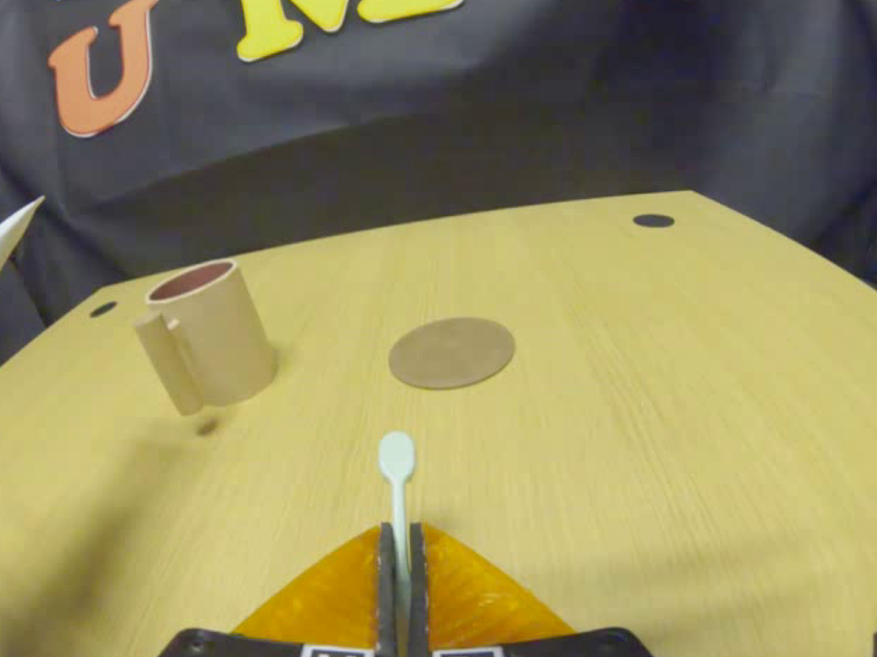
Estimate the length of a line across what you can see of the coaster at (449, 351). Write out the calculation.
Real size ≈ 8.8 cm
Opposite edges: (389, 358), (514, 348)
Size in pixels = √((514 − 389)² + (358 − 348)²) = 125 px
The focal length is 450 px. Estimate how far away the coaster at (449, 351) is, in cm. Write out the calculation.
Distance from the camera = focal length × real size ÷ size in pixels = 450 × 8.8 ÷ 125 = 31.7 cm
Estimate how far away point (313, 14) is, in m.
0.50
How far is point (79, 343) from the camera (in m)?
0.51
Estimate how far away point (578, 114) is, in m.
0.52
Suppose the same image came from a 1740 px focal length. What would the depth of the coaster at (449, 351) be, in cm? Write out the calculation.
Distance from the camera = focal length × real size ÷ size in pixels = 1740 × 8.8 ÷ 125 = 122.5 cm
